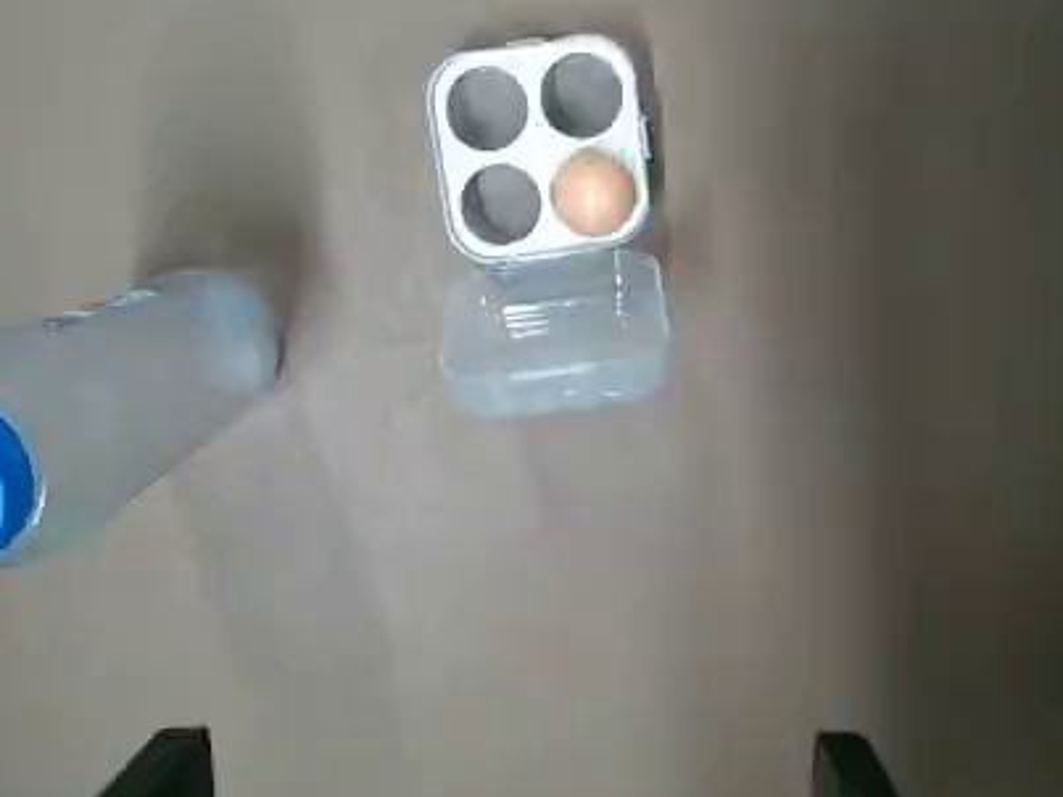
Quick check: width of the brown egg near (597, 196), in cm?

Something like 4.0 cm.

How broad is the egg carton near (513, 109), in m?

Something like 0.105 m.

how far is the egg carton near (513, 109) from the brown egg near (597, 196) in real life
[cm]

roughly 7.0 cm

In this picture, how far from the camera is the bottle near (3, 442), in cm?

Roughly 33.0 cm from the viewpoint.

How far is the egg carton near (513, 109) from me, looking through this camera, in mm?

It's 509 mm away.

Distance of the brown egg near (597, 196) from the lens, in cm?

I'd say 48.3 cm.

